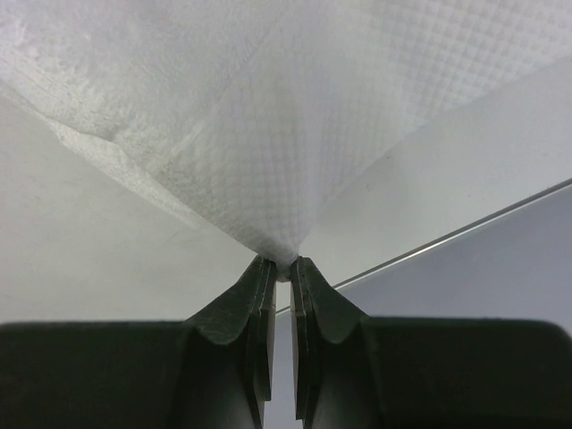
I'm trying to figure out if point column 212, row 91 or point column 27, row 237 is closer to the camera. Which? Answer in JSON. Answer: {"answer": "point column 212, row 91"}
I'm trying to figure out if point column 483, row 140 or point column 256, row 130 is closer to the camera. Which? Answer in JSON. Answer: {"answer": "point column 256, row 130"}
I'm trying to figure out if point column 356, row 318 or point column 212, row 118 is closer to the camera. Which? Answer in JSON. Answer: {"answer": "point column 356, row 318"}
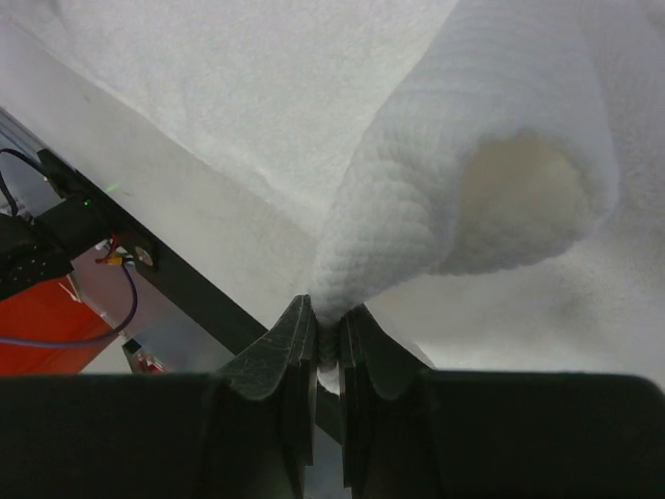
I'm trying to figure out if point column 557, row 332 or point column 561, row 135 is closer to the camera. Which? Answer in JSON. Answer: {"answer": "point column 561, row 135"}
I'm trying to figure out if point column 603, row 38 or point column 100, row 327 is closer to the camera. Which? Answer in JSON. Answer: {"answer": "point column 603, row 38"}
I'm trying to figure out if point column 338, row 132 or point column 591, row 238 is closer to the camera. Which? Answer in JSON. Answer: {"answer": "point column 591, row 238"}
